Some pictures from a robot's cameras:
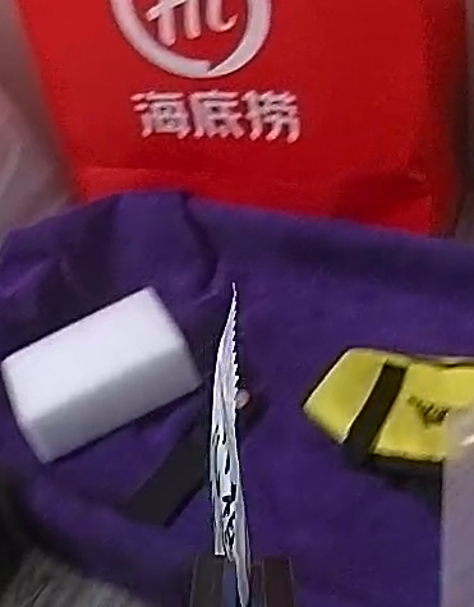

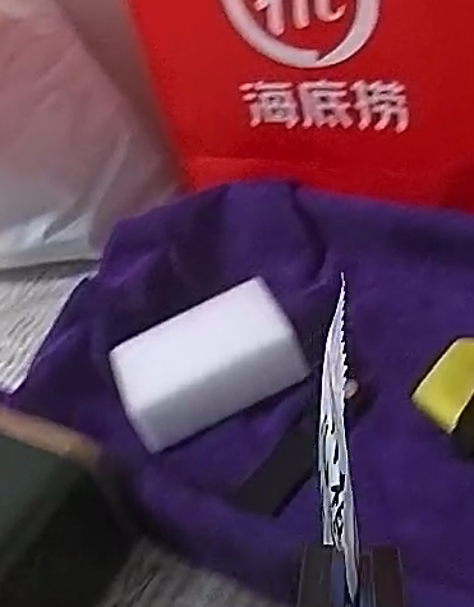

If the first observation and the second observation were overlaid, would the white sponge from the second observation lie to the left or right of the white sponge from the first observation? right
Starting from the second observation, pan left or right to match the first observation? right
